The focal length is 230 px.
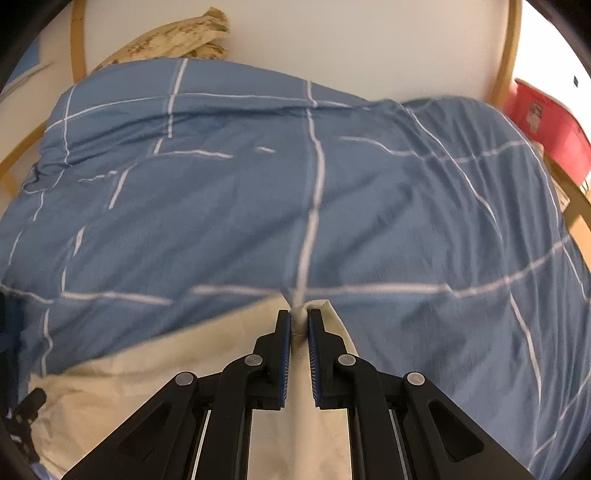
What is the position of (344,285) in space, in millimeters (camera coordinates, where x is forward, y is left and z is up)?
(210, -43, -30)

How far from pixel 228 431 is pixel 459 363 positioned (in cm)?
21.7

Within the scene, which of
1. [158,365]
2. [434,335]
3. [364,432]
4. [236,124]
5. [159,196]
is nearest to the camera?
[364,432]

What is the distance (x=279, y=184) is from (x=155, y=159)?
237mm

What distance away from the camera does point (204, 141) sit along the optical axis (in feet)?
1.136

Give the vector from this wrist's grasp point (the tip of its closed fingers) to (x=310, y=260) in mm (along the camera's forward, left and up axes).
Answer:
(97, -11, 29)

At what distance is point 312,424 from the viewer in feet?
0.460

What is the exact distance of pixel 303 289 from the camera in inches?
8.33

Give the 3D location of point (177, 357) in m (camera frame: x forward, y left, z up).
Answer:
(0.156, 0.101, -0.087)

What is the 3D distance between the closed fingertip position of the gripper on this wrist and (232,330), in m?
0.077

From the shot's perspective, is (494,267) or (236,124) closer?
(494,267)

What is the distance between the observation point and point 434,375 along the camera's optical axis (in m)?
0.162

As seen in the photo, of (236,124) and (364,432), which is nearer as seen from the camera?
(364,432)

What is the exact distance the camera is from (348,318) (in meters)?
0.200

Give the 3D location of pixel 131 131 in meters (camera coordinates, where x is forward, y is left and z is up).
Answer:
(0.352, 0.372, 0.273)

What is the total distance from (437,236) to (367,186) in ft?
0.385

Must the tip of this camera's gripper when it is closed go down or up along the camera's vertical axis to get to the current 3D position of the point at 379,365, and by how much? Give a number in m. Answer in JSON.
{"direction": "down", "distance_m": 0.066}

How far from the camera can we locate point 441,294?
0.215 m

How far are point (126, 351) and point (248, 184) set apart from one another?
0.220m

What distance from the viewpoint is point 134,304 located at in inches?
7.30

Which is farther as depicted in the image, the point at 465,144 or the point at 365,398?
the point at 465,144

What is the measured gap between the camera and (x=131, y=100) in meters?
0.315

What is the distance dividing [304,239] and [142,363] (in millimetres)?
200

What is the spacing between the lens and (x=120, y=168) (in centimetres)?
30.4

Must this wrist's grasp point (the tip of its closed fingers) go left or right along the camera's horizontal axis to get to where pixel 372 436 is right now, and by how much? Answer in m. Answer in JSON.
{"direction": "right", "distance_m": 0.018}

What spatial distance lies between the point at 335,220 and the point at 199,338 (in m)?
0.181

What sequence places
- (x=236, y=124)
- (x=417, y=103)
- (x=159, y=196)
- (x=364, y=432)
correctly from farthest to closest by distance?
(x=417, y=103), (x=236, y=124), (x=159, y=196), (x=364, y=432)
